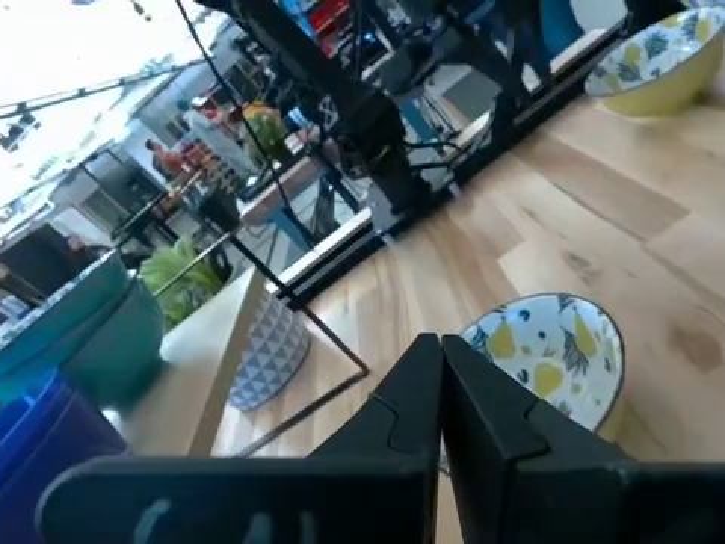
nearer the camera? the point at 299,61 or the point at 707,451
The point at 707,451, I think.
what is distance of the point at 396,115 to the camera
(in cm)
It's about 60.6 cm away.
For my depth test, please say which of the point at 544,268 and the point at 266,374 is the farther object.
My answer is the point at 266,374.
